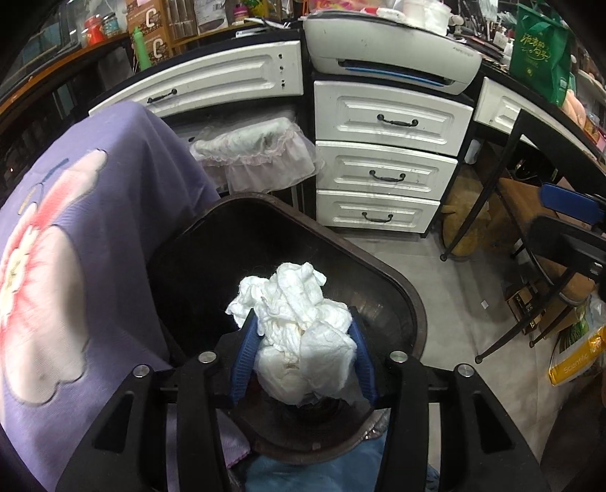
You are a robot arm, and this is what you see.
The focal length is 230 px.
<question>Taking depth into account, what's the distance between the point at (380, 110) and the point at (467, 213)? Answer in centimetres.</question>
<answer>51.3</answer>
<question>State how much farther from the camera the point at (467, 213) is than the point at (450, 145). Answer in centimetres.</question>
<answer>18.1</answer>
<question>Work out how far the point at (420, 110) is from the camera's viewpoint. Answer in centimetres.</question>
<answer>45.4</answer>
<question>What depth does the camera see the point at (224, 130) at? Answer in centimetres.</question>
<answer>61.5</answer>
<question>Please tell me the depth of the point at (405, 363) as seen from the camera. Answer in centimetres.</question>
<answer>7.0</answer>
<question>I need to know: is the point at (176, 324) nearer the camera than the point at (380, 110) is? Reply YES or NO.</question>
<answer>YES</answer>
